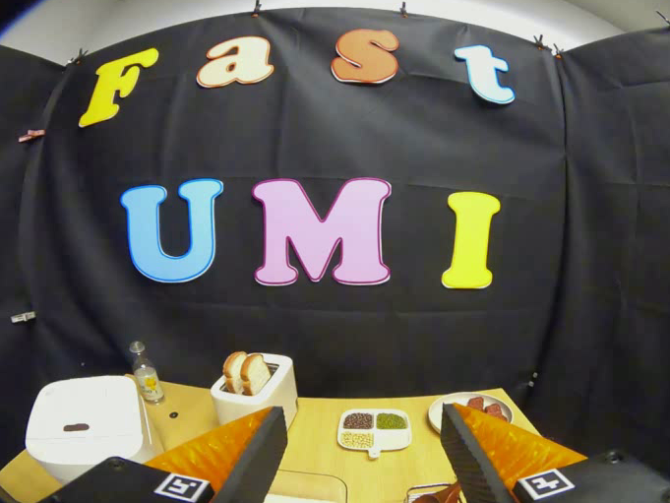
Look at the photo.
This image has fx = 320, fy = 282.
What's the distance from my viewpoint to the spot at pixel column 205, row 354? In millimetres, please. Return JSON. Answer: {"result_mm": 819}
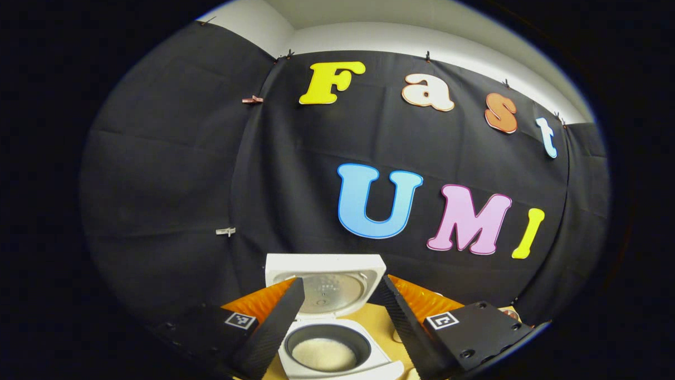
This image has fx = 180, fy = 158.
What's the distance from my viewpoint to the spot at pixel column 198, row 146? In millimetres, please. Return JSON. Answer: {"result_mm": 543}
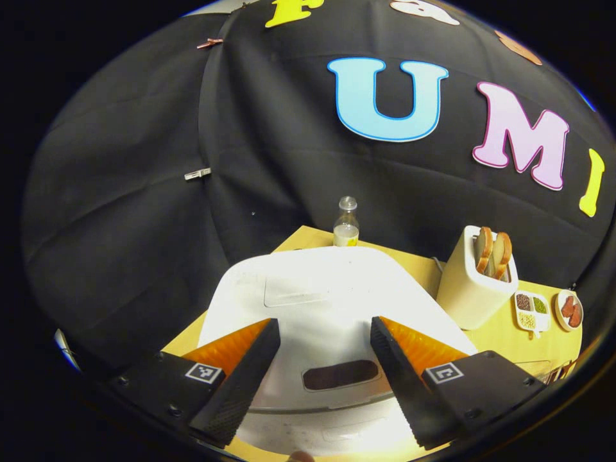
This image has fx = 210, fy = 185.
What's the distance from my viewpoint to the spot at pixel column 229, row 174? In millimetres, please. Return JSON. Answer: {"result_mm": 708}
